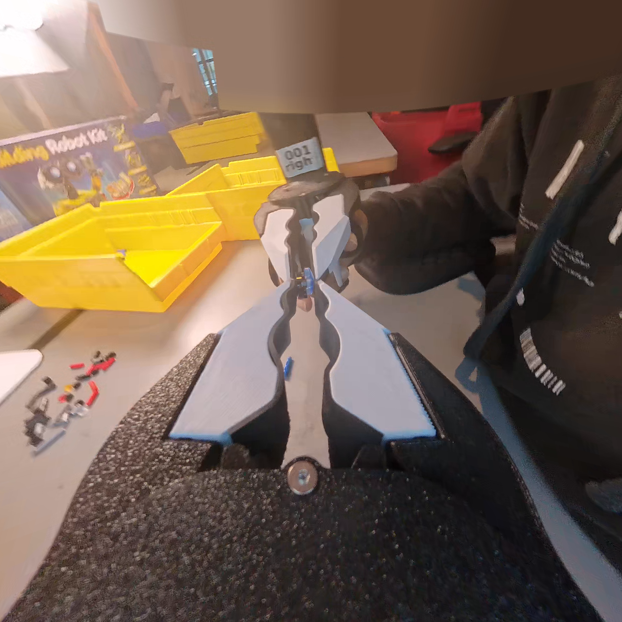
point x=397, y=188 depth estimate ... 0.597 m
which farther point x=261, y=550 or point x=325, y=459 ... Point x=325, y=459
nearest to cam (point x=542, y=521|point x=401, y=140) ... Point x=542, y=521
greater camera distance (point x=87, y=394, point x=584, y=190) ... Point x=87, y=394
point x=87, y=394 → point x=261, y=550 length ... 0.346 m
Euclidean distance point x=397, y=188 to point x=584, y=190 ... 0.499 m
